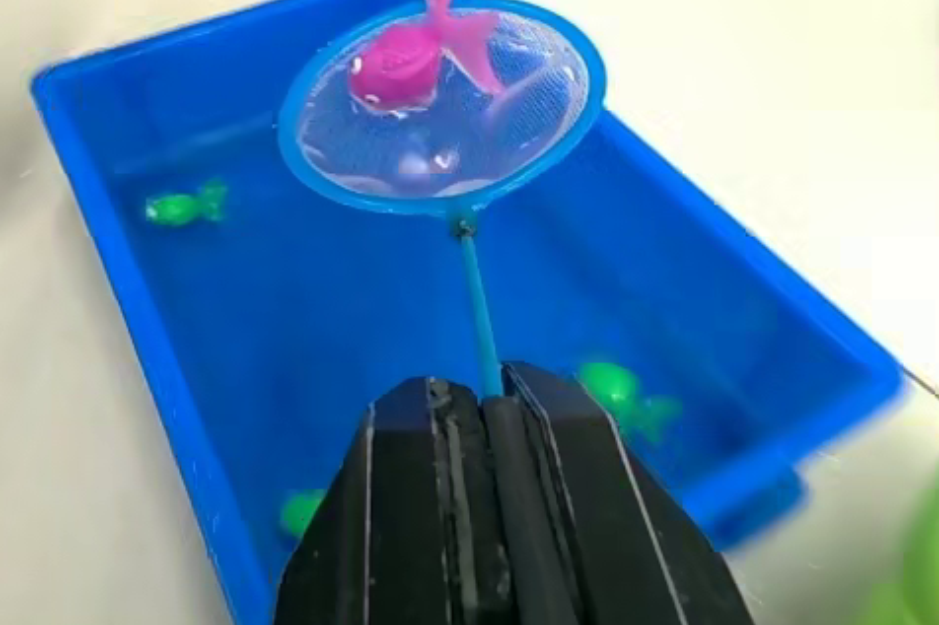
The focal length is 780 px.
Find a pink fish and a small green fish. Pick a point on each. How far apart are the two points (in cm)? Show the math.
Pink fish: at (393, 75), depth ≈ 18.9 cm
Small green fish: at (178, 208), depth ≈ 34.6 cm
Gap across the image ≈ 10.4 cm
Depth gap = 34.6 - 18.9 = 15.7 cm
Straight-line distance = sqrt(gap across the image^2 + depth gap^2) = sqrt(10.4^2 + 15.7^2) = 18.8 cm
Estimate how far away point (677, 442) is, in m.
0.27
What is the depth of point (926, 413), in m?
0.27
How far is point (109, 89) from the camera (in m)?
0.33
